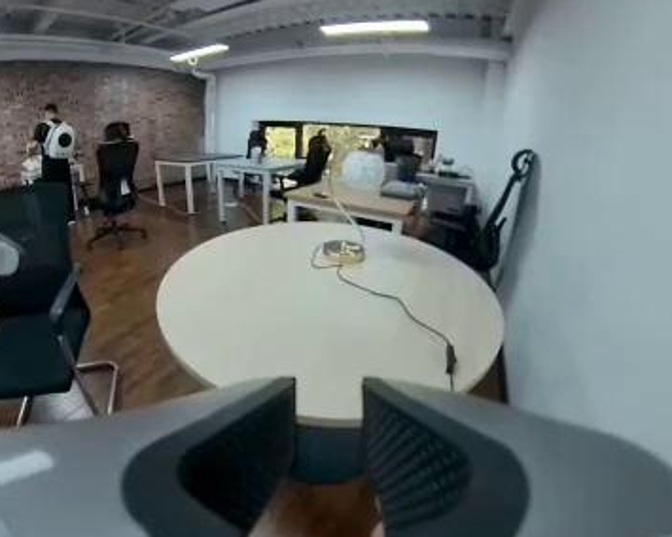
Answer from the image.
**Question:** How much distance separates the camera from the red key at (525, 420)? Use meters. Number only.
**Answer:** Not in view

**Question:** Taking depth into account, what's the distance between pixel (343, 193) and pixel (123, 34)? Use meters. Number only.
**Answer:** 3.88

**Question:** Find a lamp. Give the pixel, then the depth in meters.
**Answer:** (364, 173), 0.75 m

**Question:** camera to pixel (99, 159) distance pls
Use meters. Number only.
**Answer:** 1.95

